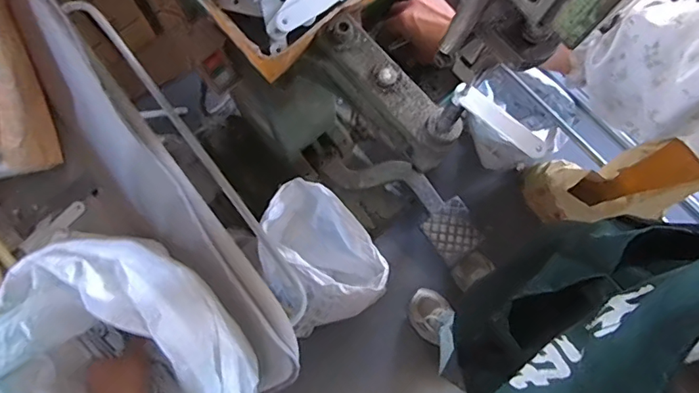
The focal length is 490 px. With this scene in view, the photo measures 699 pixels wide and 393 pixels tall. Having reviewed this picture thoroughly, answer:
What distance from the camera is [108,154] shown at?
0.609 meters

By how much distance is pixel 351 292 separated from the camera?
1.087 meters

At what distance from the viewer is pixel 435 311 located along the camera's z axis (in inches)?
50.52

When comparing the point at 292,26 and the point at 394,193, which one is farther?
the point at 394,193

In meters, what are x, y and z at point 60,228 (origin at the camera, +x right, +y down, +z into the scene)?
(-0.390, 0.043, 0.655)

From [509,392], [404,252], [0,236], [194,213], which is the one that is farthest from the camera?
[404,252]

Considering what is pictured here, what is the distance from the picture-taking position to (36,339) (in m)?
0.453

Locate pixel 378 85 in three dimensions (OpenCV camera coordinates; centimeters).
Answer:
(2.8, -11.0, 48.3)

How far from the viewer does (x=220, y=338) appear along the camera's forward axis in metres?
0.495

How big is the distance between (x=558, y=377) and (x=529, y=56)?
221 millimetres

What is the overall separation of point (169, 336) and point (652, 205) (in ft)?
2.892

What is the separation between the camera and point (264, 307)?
51.2 centimetres

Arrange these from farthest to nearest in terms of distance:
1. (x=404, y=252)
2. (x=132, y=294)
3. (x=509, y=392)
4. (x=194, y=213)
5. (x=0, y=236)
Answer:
(x=404, y=252) > (x=0, y=236) > (x=194, y=213) > (x=132, y=294) > (x=509, y=392)

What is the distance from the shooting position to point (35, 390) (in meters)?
0.513

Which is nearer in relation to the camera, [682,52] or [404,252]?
[682,52]

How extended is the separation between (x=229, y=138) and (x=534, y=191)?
879mm

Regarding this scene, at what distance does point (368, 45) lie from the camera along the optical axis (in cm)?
49.5

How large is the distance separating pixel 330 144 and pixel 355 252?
0.268 m

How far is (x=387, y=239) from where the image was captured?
1.352m

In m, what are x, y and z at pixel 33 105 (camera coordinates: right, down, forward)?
(-0.405, -0.117, 0.622)

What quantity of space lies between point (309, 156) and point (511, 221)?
61.3 centimetres

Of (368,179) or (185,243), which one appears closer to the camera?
(185,243)

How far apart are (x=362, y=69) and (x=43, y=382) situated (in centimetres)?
47.9
